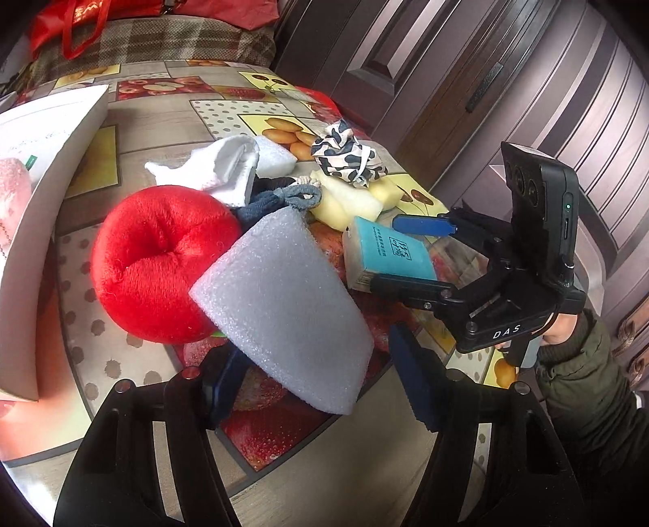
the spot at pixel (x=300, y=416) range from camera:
113 millimeters.
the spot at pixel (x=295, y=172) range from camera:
250 millimeters.
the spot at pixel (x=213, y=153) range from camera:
107 millimeters.
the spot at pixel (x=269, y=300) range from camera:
91 millimeters.
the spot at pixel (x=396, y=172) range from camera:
369 millimeters.
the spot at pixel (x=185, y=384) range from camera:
67 millimeters.
